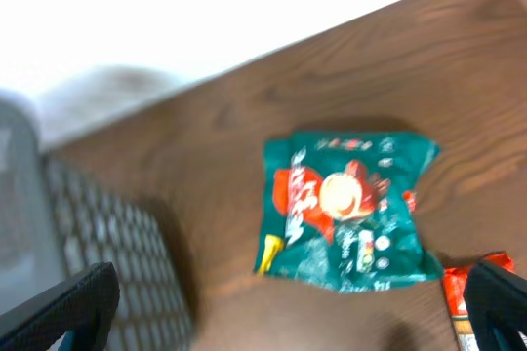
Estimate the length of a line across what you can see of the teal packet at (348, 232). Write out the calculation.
Physical size: about 20.0 cm
Edges: (348, 293), (350, 133)
Size in the image = sqrt((350 - 348)^2 + (293 - 133)^2) = 160 px
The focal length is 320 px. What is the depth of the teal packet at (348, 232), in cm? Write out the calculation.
Distance from the camera = focal length * physical size / size in the image = 320 * 20.0 / 160 = 40.0 cm
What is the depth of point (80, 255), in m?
0.23
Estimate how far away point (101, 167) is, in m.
0.52
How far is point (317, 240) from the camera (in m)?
0.38
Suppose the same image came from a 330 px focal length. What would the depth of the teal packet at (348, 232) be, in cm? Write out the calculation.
Distance from the camera = focal length * physical size / size in the image = 330 * 20.0 / 160 = 41.2 cm
